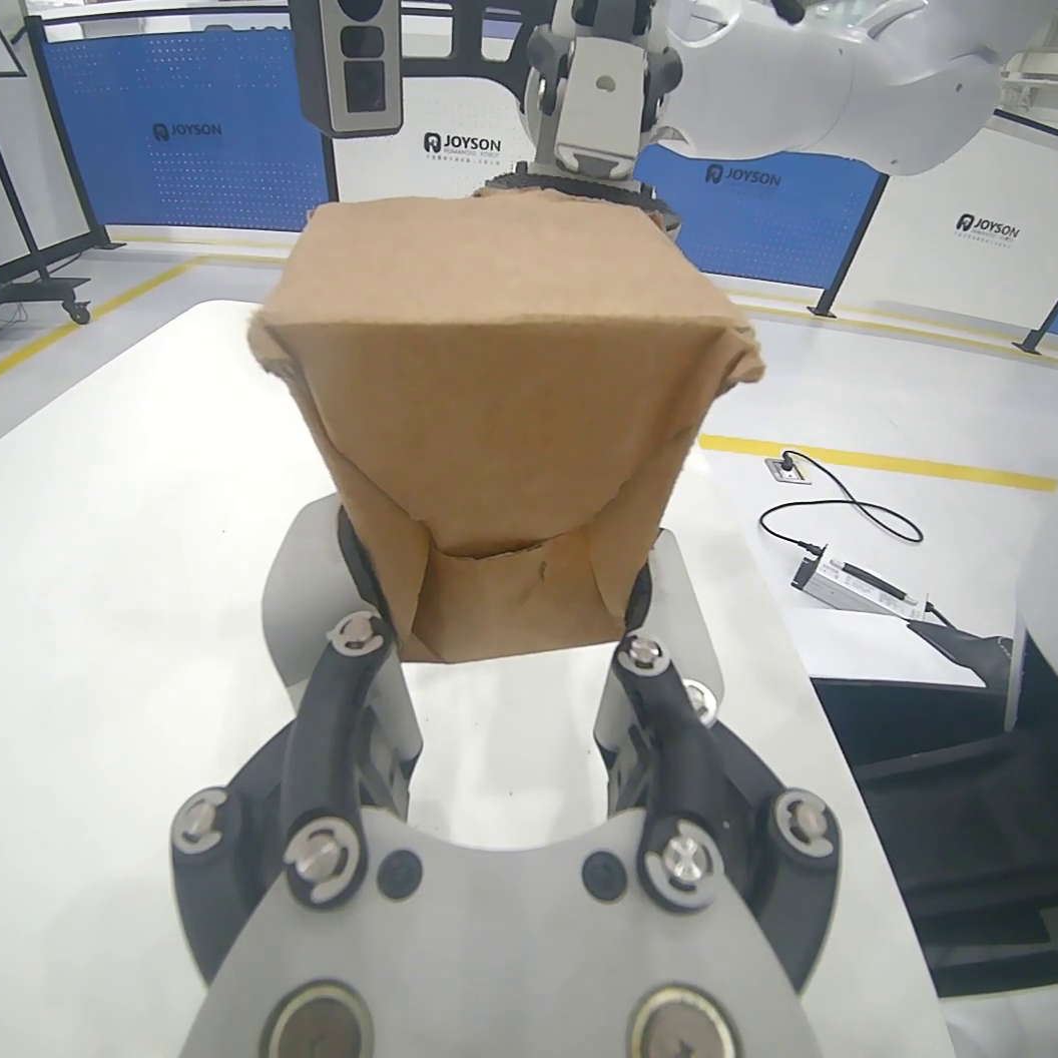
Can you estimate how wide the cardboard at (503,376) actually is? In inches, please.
2.5
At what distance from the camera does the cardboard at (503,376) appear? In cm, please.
6.5
